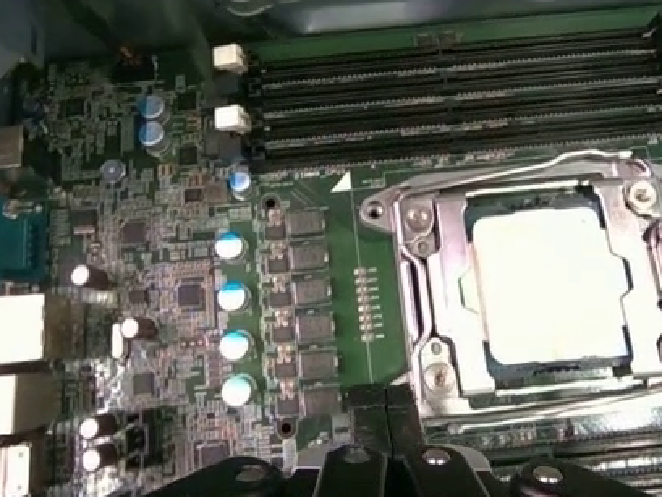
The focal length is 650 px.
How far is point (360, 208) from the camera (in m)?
0.199
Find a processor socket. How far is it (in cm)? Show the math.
Location: (544, 298)
Edge pixels: (527, 166), (563, 416)
Size in the image = sqrt((563 - 527)^2 + (416 - 166)^2) = 253 px
True size: about 7.4 cm
Distance from the camera = focal length * true size / size in the image = 650 * 7.4 / 253 = 19.0 cm
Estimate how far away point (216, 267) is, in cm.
19.6
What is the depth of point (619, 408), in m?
0.182
